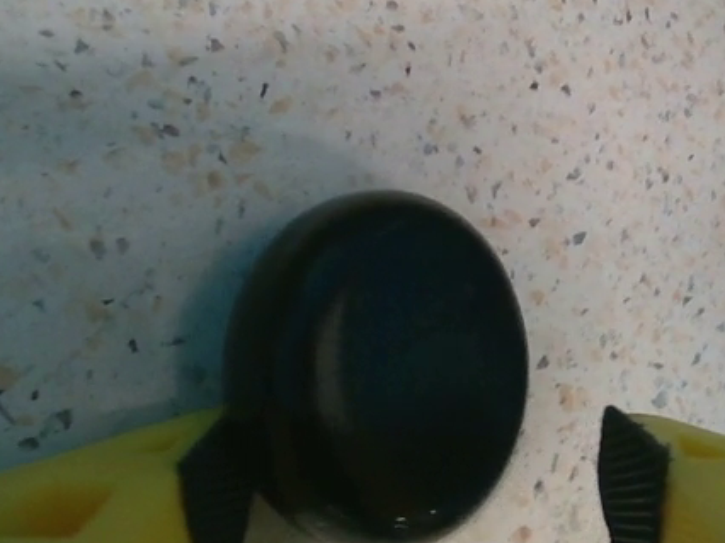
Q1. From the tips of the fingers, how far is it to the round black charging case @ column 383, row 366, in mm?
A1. 14

